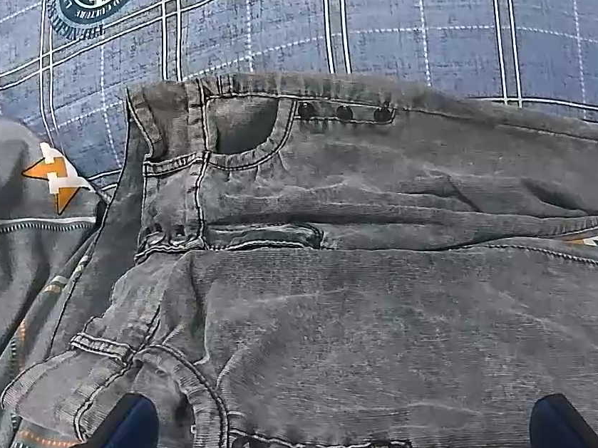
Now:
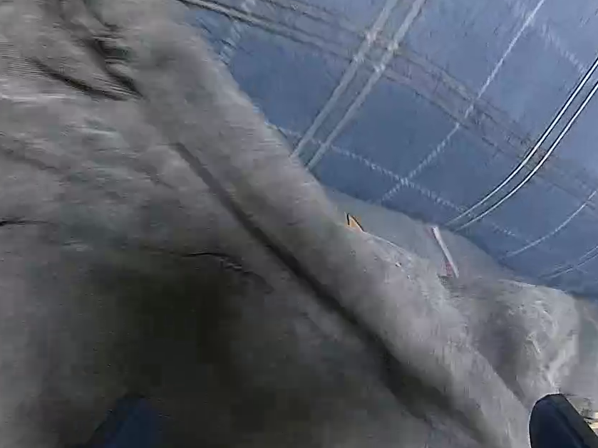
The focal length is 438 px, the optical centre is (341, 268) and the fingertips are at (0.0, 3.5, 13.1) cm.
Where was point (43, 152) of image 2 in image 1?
[361, 208]
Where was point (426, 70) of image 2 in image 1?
[546, 102]
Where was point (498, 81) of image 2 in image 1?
[589, 87]
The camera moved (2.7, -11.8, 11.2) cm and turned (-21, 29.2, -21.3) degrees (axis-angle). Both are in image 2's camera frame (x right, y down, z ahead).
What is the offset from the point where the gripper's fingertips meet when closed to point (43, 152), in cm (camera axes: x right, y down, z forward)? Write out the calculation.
In image 1: (361, 208)
Lens distortion: too large to triangulate
Depth ~ 15.6 cm
Right of the camera ~ -13.2 cm
Down from the camera ~ -5.2 cm
From the fingertips = (right, down, depth) - fingertips = (-13.2, -5.2, 15.6) - (0.0, 3.5, 13.1) = (-13.2, -8.7, 2.5) cm
Is that point where the fingertips would close? no
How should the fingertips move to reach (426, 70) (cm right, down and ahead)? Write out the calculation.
In image 1: (546, 102)
Lens distortion: too large to triangulate
Depth ~ 23.6 cm
Right of the camera ~ 5.0 cm
Down from the camera ~ -11.6 cm
From the fingertips = (right, down, depth) - fingertips = (5.0, -11.6, 23.6) - (0.0, 3.5, 13.1) = (5.0, -15.1, 10.5) cm
Is that point where the fingertips would close? no
